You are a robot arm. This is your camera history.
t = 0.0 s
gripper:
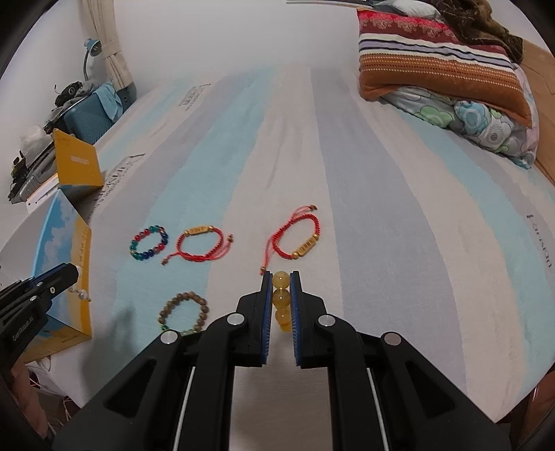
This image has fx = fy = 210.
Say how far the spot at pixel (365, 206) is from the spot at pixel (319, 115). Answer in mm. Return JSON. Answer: {"value_mm": 376}
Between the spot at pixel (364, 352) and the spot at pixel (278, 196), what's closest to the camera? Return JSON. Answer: {"value": "spot at pixel (364, 352)"}
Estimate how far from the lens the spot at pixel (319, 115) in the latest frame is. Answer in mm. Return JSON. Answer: {"value_mm": 539}
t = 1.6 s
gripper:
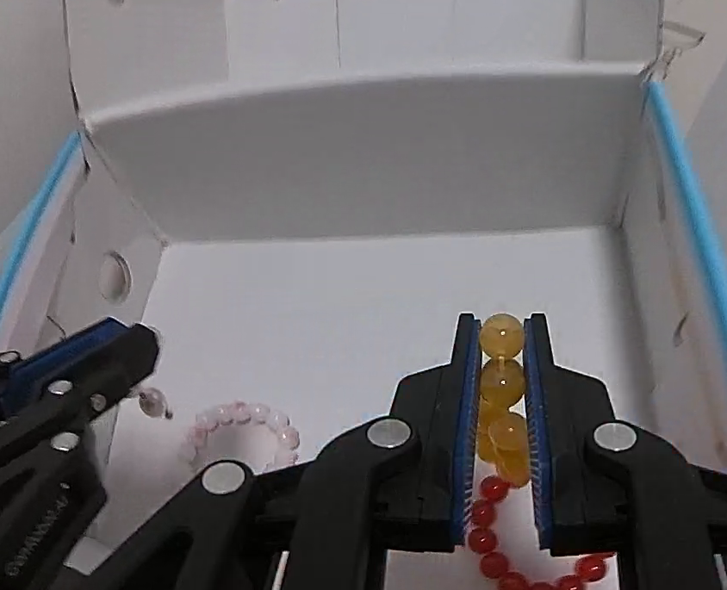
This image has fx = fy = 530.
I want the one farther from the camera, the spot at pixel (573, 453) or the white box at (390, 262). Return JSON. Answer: {"value": "white box at (390, 262)"}
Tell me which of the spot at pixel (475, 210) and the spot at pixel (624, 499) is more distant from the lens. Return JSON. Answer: {"value": "spot at pixel (475, 210)"}
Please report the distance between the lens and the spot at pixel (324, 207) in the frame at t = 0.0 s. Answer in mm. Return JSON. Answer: {"value_mm": 295}
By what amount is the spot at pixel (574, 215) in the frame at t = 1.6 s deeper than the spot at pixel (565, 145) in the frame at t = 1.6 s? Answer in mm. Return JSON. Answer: {"value_mm": 45}
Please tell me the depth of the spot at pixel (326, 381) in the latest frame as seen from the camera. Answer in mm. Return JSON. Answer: {"value_mm": 297}
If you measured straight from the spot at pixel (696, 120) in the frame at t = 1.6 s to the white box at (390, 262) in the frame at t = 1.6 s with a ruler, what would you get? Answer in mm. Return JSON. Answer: {"value_mm": 264}
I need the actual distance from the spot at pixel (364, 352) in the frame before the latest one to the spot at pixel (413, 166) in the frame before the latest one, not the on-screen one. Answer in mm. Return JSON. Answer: {"value_mm": 416}
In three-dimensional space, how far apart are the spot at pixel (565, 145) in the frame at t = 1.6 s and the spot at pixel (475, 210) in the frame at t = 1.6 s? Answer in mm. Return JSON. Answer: {"value_mm": 71}
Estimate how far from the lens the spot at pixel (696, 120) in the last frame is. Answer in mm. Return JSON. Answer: {"value_mm": 337}
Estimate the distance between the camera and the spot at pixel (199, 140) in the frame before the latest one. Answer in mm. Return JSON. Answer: {"value_mm": 482}
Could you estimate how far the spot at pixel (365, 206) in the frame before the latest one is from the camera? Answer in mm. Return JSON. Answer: {"value_mm": 293}
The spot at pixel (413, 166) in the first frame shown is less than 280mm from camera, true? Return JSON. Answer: {"value": false}
